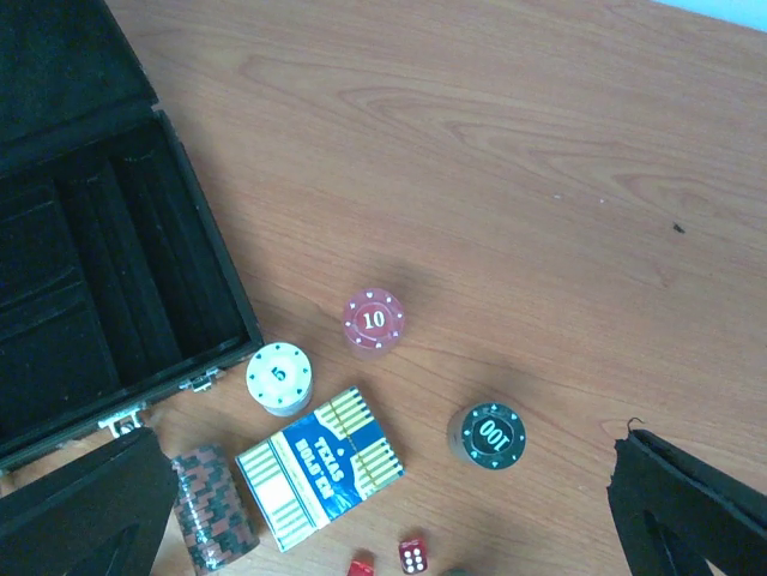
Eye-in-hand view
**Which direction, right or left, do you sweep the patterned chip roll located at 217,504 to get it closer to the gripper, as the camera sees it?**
Right

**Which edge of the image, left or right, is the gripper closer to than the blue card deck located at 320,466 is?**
Right

